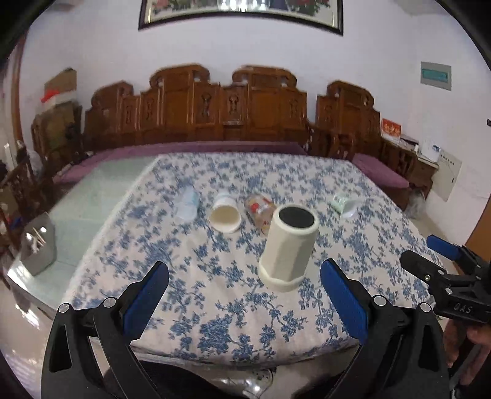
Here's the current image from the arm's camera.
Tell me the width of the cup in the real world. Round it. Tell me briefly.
It's about 0.07 m across.
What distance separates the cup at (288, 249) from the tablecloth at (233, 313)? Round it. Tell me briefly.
Somewhere around 0.14 m.
